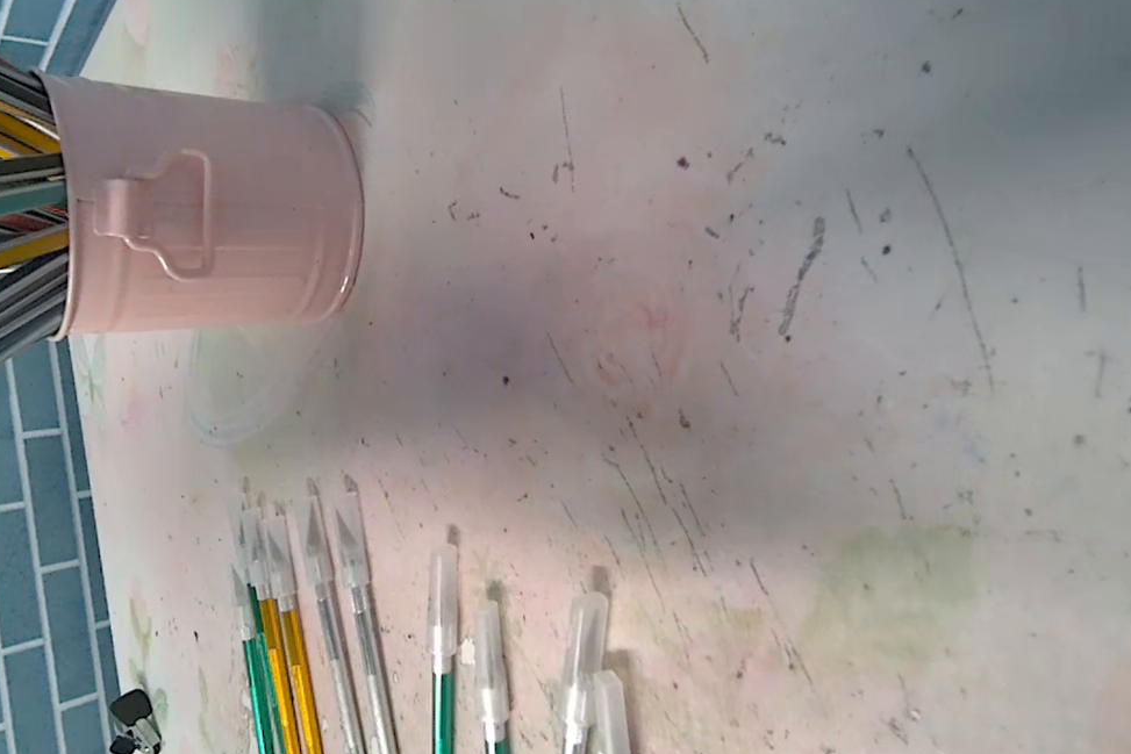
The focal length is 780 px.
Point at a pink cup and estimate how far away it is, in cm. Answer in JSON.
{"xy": [214, 189], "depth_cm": 29.1}
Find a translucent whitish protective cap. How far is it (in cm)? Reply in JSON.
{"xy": [586, 625], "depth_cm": 25.5}
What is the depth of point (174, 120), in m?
0.29
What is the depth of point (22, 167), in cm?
25.1
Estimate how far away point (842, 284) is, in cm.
18.5
